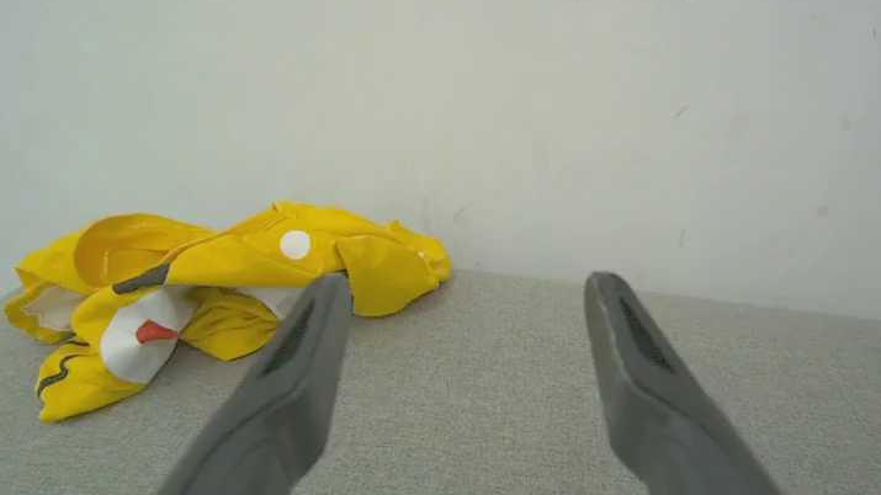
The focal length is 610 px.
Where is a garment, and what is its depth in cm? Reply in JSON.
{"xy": [144, 282], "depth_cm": 31.2}
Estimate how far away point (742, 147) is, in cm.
57.0
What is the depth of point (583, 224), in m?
0.626
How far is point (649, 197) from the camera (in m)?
0.604
